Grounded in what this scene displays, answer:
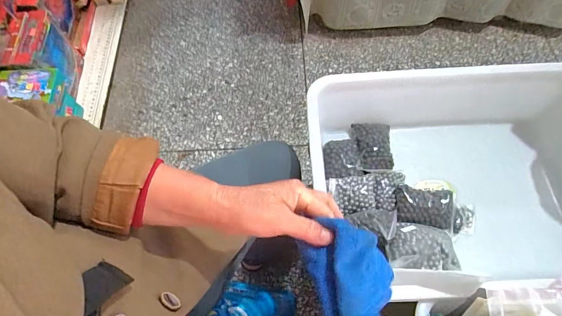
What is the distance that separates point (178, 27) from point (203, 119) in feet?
1.547

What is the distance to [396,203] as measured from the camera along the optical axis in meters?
0.581

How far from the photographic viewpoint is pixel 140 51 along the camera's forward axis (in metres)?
1.347

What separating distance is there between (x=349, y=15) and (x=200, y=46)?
0.583 m

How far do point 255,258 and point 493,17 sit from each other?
1362 millimetres

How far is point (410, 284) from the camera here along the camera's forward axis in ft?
1.428

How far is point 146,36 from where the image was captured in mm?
1391

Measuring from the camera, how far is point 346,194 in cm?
57.9

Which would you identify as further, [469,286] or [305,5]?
[305,5]

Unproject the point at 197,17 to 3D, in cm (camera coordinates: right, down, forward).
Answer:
(-34.6, -58.3, 144.0)

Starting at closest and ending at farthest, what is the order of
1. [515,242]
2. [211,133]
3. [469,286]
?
[469,286] → [515,242] → [211,133]

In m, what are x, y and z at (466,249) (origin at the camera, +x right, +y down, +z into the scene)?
(0.309, 0.153, 0.580)

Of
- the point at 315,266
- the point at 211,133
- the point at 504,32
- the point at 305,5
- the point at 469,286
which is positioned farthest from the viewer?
the point at 504,32

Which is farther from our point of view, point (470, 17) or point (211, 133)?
point (470, 17)

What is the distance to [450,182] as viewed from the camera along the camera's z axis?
24.68 inches

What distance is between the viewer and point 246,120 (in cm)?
122.6

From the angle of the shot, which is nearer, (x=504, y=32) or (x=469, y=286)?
(x=469, y=286)

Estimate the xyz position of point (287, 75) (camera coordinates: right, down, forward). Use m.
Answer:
(0.025, -0.311, 1.316)

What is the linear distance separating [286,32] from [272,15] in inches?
3.50

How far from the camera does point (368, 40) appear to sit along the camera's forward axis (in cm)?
141.9

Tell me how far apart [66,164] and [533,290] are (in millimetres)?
515

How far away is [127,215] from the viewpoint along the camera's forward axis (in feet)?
1.138

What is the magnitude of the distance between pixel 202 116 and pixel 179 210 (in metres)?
0.911
